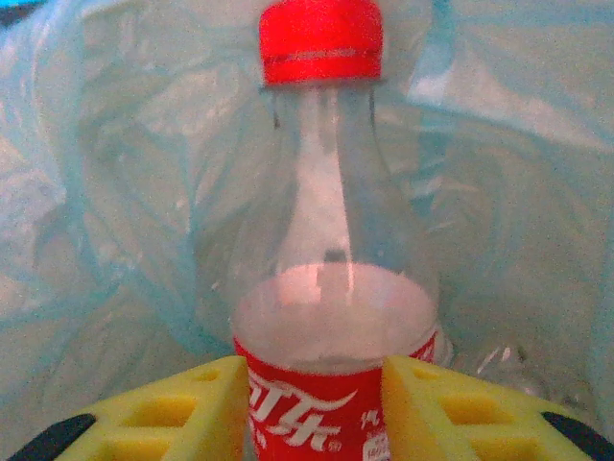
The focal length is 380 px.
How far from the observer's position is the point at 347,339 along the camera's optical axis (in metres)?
0.113

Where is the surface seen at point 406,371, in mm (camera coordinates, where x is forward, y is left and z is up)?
(79, -21, -29)

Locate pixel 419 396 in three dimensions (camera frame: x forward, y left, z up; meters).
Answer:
(0.068, -0.020, -0.030)

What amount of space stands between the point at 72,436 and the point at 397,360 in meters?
0.063

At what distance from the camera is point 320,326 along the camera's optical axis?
113mm

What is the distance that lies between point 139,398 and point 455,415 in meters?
0.060

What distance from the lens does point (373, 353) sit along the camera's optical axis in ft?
0.376

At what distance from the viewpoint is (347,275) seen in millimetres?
113

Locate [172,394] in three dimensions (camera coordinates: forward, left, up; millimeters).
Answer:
(71, 26, -30)

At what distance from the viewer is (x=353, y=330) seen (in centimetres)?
11.3

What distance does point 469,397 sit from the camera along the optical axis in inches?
2.76

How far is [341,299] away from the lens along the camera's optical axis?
0.370 feet

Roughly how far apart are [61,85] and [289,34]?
18.9cm

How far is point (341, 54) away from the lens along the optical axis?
9.3 cm

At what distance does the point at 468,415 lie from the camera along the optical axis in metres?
0.072

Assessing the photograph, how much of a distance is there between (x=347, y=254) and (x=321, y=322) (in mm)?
22

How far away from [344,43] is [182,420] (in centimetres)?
9.2
